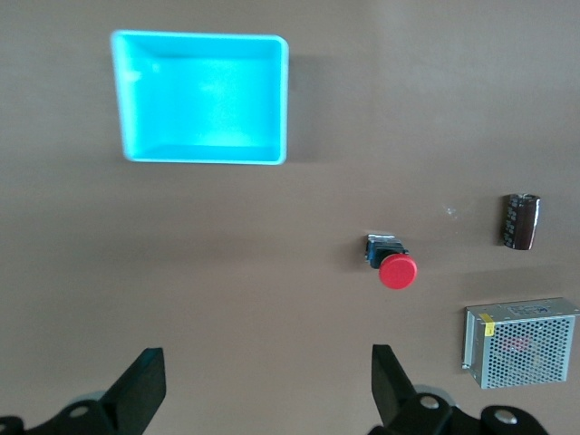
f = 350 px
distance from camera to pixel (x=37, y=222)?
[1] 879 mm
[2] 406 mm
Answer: [2]
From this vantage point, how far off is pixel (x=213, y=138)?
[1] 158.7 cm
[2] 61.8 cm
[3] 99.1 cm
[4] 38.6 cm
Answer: [4]
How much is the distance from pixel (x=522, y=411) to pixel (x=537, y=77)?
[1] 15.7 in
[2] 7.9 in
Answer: [1]
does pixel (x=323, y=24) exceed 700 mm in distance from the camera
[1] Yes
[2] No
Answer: [2]
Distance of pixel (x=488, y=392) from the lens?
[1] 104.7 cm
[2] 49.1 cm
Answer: [2]
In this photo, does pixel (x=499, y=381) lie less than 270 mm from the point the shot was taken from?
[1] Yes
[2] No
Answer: [2]
